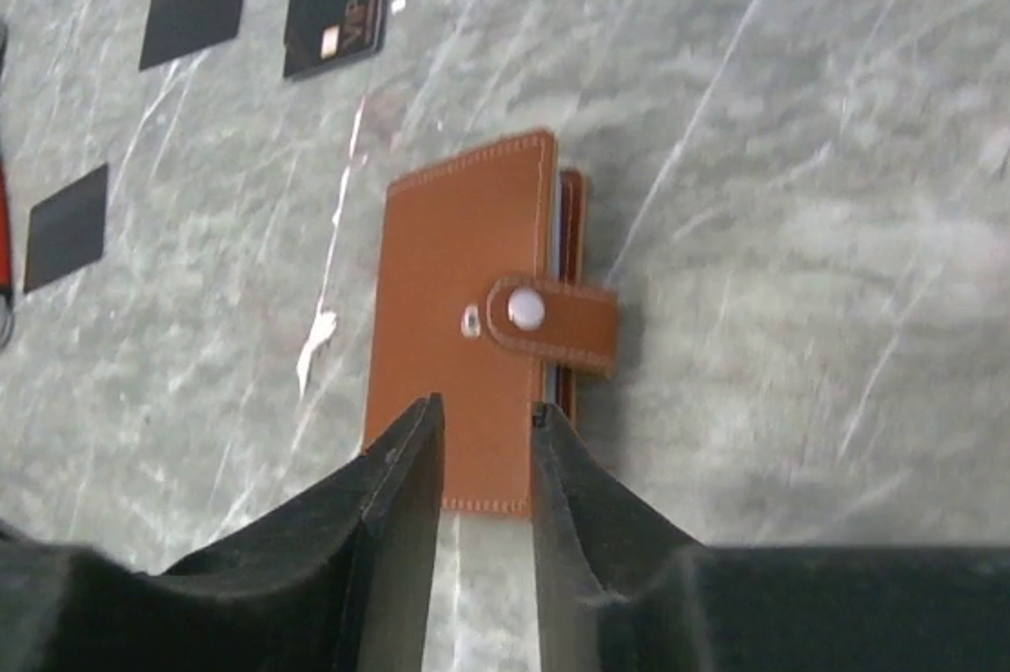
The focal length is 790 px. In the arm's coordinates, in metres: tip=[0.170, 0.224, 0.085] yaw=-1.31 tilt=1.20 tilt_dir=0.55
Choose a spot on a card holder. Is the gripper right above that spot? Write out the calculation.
Card holder: pixel (491, 329)
Spot straight below the gripper: (664, 442)
Gap right in the image ≈ -0.025 m
Gap up in the image ≈ 0.026 m
Image right, in the arm's axes = (cos(yaw), sin(yaw)) = (cos(-1.31), sin(-1.31)) = (0.258, -0.966)
Image up, in the arm's axes = (-sin(yaw), cos(yaw)) = (0.966, 0.258)
Move = gap right · image right + gap up · image up = -0.025 · (0.258, -0.966) + 0.026 · (0.966, 0.258) = (0.019, 0.031) m
Target = tip + move = (0.170, 0.224) + (0.019, 0.031) = (0.189, 0.255) m
Distance to move = √(0.019² + 0.031²) = 0.036 m
Lined up (within 0.02 m)? 0.036 ≥ 0.02, so no
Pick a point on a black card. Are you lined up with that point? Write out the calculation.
Black card: pixel (336, 11)
Spot straight below the gripper: (664, 442)
Gap right in the image ≈ -0.130 m
Gap up in the image ≈ 0.177 m
Image right, in the arm's axes = (cos(yaw), sin(yaw)) = (cos(-1.31), sin(-1.31)) = (0.258, -0.966)
Image up, in the arm's axes = (-sin(yaw), cos(yaw)) = (0.966, 0.258)
Move = gap right · image right + gap up · image up = -0.130 · (0.258, -0.966) + 0.177 · (0.966, 0.258) = (0.137, 0.171) m
Target = tip + move = (0.170, 0.224) + (0.137, 0.171) = (0.307, 0.395) m
Distance to move = √(0.137² + 0.171²) = 0.219 m
Lined up (within 0.02 m)? 0.219 ≥ 0.02, so no
